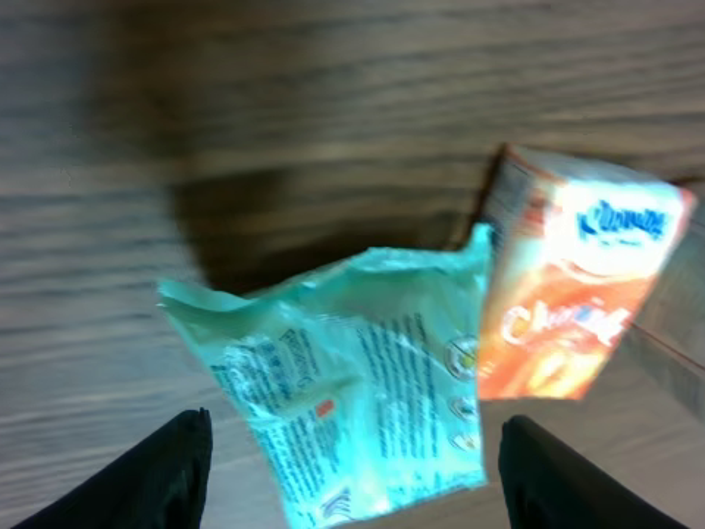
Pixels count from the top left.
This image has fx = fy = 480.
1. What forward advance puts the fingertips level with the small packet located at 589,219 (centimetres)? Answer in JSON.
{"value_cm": 4.4}
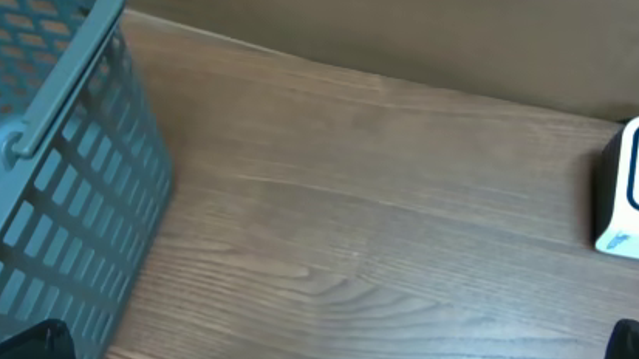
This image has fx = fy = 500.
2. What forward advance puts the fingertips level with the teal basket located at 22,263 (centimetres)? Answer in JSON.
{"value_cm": 17.9}
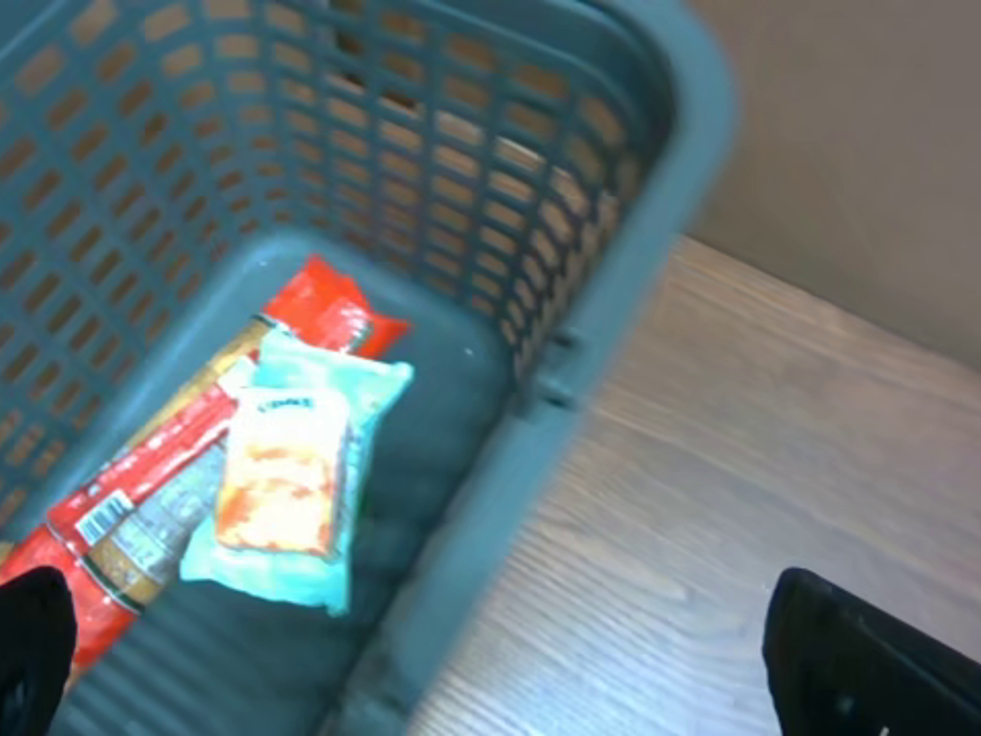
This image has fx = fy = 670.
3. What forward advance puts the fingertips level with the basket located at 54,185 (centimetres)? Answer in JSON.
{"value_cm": 26.8}
